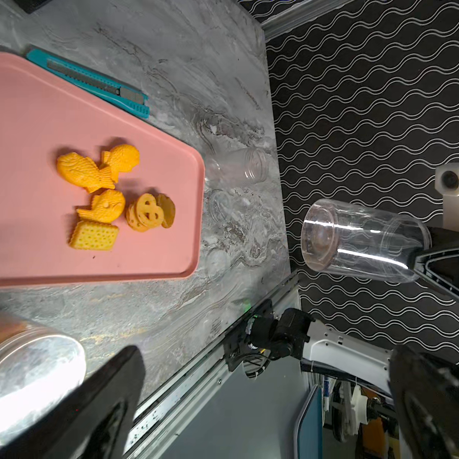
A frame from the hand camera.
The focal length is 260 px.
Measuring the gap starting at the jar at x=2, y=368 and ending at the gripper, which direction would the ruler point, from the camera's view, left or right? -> Right.
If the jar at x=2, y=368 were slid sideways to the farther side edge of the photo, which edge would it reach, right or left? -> Right.
